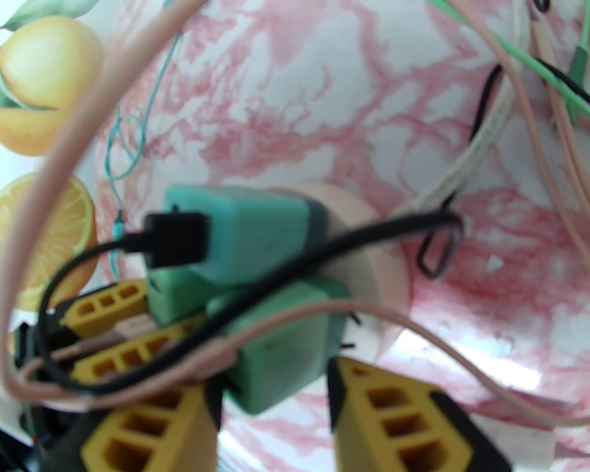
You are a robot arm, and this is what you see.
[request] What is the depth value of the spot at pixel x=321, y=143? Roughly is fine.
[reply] The z-distance from the camera to the spot at pixel x=321, y=143 is 144 millimeters.
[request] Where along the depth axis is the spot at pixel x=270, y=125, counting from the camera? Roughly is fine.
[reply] The spot at pixel x=270, y=125 has a depth from the camera of 165 millimeters.
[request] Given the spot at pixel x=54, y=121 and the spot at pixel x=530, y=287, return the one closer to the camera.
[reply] Between the spot at pixel x=54, y=121 and the spot at pixel x=530, y=287, the one closer to the camera is the spot at pixel x=530, y=287.
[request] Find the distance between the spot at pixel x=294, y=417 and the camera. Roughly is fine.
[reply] The spot at pixel x=294, y=417 is at a depth of 183 millimeters.
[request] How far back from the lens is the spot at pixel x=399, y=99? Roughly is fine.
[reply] The camera's distance to the spot at pixel x=399, y=99 comes out to 113 millimeters.
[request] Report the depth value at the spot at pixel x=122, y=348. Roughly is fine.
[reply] The camera's distance to the spot at pixel x=122, y=348 comes out to 91 millimeters.
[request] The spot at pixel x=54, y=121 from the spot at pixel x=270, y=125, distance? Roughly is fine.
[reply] The segment joining the spot at pixel x=54, y=121 and the spot at pixel x=270, y=125 has a length of 499 millimeters.
